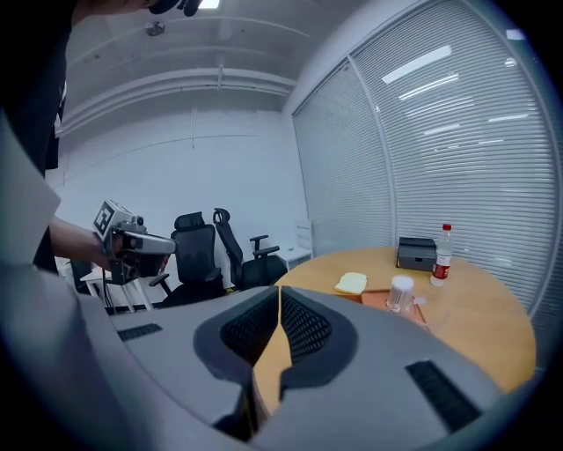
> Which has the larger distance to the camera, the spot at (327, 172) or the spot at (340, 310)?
The spot at (327, 172)
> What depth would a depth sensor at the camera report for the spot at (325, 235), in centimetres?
154 centimeters
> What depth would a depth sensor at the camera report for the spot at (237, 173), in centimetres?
165 centimeters
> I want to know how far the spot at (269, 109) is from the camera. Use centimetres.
180 centimeters
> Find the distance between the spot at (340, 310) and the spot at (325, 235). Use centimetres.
156 centimeters
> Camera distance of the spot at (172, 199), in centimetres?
134 centimeters
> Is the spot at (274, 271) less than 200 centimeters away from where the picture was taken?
Yep
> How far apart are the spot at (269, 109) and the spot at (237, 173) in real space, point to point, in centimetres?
128 centimeters
